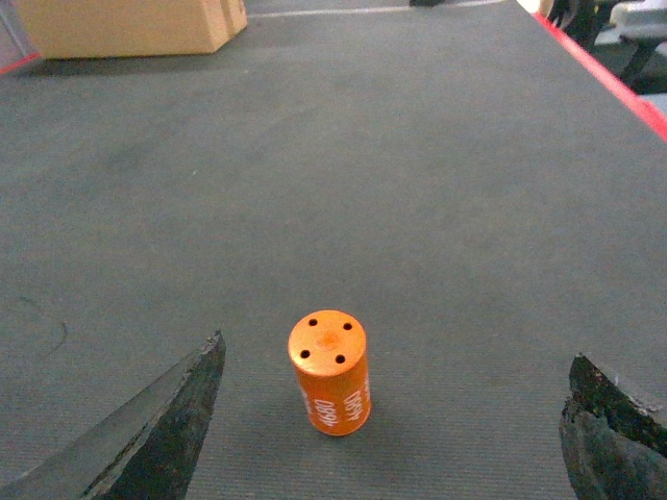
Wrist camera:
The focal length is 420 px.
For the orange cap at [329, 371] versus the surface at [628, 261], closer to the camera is the orange cap at [329, 371].
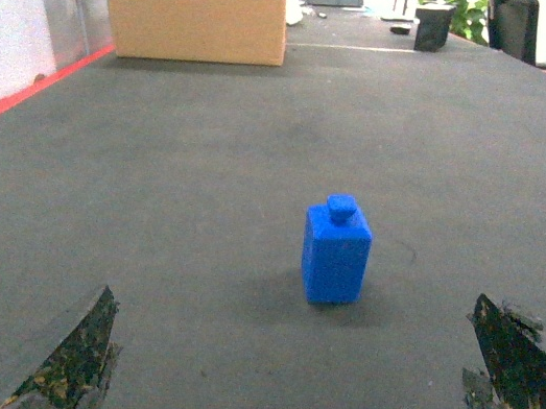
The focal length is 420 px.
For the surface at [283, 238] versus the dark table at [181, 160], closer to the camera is the surface at [283, 238].
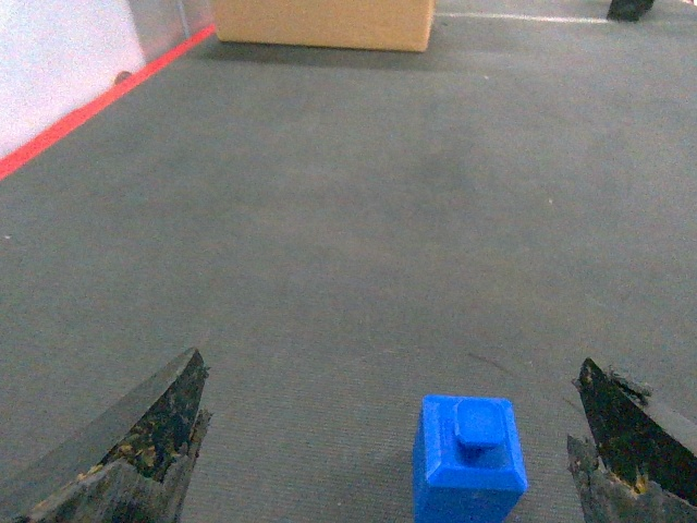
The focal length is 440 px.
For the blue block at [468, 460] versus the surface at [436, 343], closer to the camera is the blue block at [468, 460].
